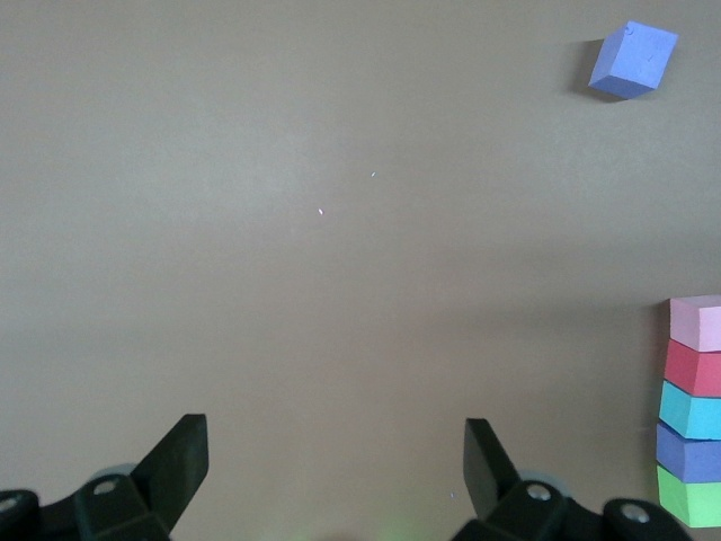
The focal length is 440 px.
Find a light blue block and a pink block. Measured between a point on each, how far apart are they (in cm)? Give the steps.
Light blue block: at (634, 55), depth ~ 50.8 cm
Pink block: at (694, 315), depth ~ 56.4 cm
Difference in the image plane ~ 32.9 cm
Depth difference = 56.4 - 50.8 = 5.6 cm
Straight-line distance = sqrt(difference in the image plane**2 + depth difference**2) = sqrt(32.9**2 + 5.6**2) = 33.4 cm
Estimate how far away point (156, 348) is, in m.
0.66
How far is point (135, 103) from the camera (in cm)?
60.1
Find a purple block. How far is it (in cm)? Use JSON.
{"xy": [692, 461], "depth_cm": 58.6}
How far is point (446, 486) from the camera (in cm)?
67.6
